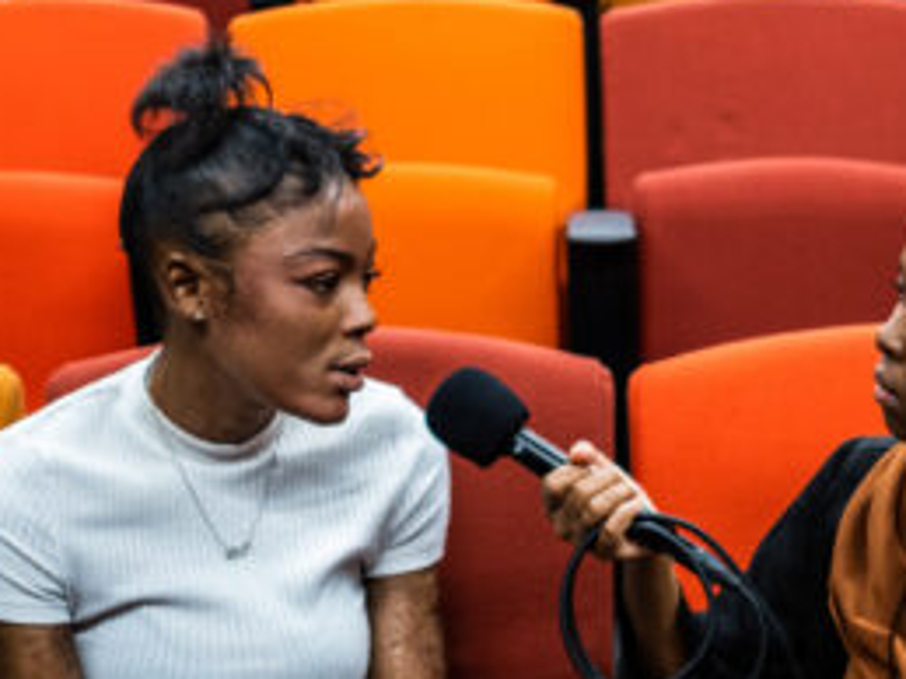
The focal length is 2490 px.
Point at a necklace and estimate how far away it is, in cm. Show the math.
Position in the image: (197, 498)
Opposite edges: (145, 390), (257, 540)
Size in the image = √((257 − 145)² + (540 − 390)²) = 187 px
True size ≈ 15.3 cm
Depth = focal length × true size / size in the image = 2490 × 15.3 / 187 = 203.7 cm
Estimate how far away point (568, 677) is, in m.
2.119
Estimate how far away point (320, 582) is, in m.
2.049
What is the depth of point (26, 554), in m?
1.963
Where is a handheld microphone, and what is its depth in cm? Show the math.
Position in the image: (508, 432)
Opposite edges: (439, 390), (715, 572)
Size in the image = √((715 − 439)² + (572 − 390)²) = 331 px
True size ≈ 24.7 cm
Depth = focal length × true size / size in the image = 2490 × 24.7 / 331 = 185.8 cm
